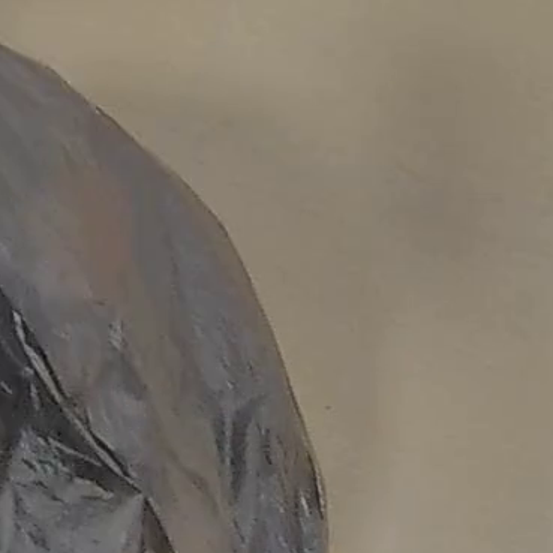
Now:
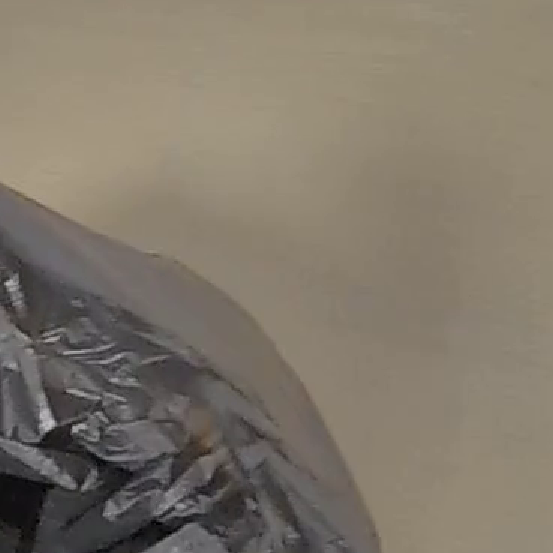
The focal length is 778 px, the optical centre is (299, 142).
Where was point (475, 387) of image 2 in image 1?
[547, 286]
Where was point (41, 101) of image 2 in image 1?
out of view
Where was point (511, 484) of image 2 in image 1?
out of view
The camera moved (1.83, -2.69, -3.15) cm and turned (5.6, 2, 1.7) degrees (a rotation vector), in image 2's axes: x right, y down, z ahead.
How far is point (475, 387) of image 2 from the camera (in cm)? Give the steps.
In image 1: (547, 286)
Lens distortion: too large to triangulate
Estimated depth ≈ 40.3 cm
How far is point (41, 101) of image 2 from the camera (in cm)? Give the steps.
In image 1: out of view, so can't triangulate
Estimated depth ≈ 57.0 cm
